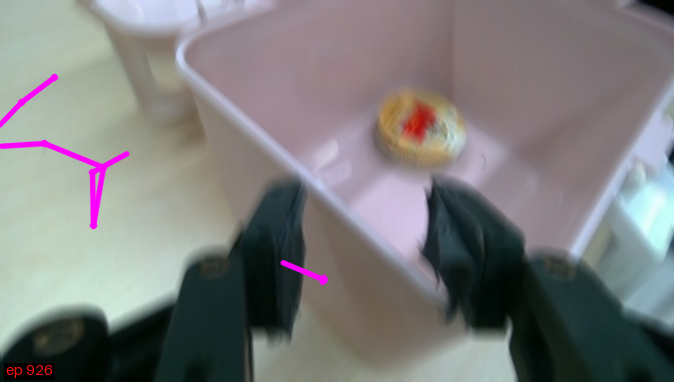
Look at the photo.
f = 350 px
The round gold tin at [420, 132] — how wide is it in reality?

About 6.9 cm across.

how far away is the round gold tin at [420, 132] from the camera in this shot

Close to 26.3 cm.

